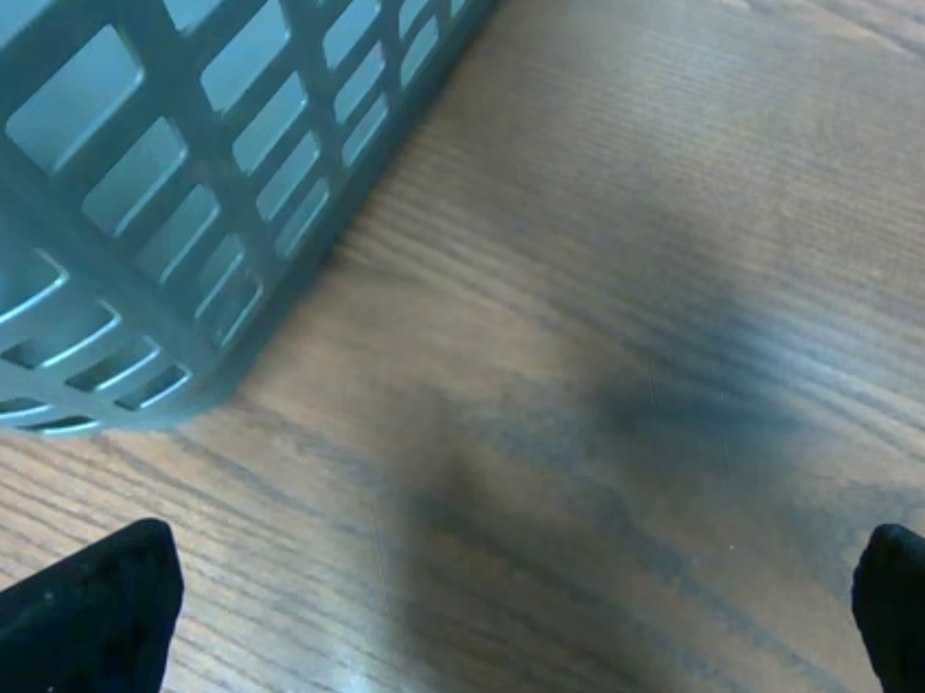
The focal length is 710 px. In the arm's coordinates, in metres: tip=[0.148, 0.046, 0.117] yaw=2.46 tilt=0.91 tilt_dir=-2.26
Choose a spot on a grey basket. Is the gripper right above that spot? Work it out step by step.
Grey basket: pixel (193, 148)
Where the gripper would land: (499, 614)
Error right in the picture ~ -0.064 m
Error up in the picture ~ 0.078 m
Picture right, in the arm's axes = (cos(yaw), sin(yaw)) = (cos(2.46), sin(2.46)) = (-0.777, 0.630)
Picture up, in the arm's axes = (-sin(yaw), cos(yaw)) = (-0.630, -0.777)
Move = error right * picture right + error up * picture up = -0.064 * (-0.777, 0.630) + 0.078 * (-0.630, -0.777) = (0.001, -0.101) m
Target = tip + move = (0.148, 0.046) + (0.001, -0.101) = (0.149, -0.055) m
Distance to move = sqrt(0.001**2 + (-0.101)**2) = 0.101 m
Lined up (within 0.02 m)? 0.101 >= 0.02, so no
